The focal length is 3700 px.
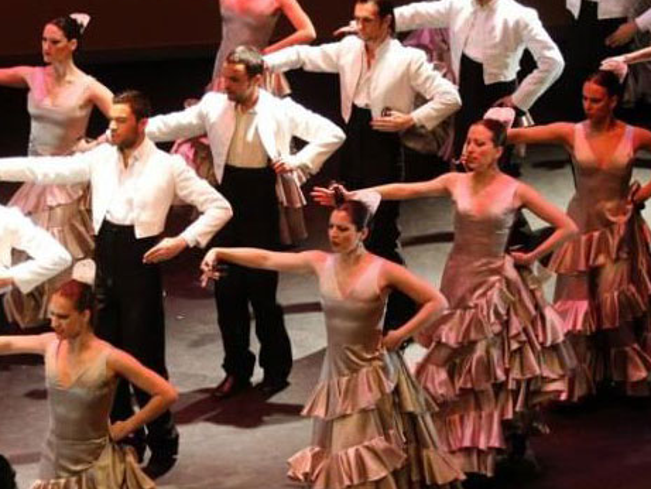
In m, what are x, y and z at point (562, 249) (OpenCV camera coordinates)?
(0.89, 0.02, 13.98)

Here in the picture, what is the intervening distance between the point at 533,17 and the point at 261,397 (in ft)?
7.43

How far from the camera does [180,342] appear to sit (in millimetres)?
15211

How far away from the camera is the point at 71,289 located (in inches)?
418

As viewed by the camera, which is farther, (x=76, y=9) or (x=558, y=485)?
(x=76, y=9)

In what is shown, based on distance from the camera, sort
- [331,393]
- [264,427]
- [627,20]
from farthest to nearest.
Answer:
1. [627,20]
2. [264,427]
3. [331,393]

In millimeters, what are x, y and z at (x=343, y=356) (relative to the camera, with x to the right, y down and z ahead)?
(57, 350, 11551)

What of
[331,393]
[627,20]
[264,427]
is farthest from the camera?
[627,20]

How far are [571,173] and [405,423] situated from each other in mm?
7083

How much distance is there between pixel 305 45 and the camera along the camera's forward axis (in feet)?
50.5

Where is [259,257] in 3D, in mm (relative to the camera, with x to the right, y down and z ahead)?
(-206, 42, 11478)

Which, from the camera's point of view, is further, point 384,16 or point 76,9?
point 76,9

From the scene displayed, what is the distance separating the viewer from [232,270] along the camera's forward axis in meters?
14.1

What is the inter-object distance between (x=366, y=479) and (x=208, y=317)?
173 inches

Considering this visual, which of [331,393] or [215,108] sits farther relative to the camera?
[215,108]

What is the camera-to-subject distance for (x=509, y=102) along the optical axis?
1544 cm

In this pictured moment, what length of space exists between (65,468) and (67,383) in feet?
0.81

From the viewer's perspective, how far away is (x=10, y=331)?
15555mm

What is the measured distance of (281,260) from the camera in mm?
11601

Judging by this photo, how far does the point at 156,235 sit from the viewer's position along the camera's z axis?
13.0 meters

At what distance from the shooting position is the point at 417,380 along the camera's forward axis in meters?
12.5

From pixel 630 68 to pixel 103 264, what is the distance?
7.26m

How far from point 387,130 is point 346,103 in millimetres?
358
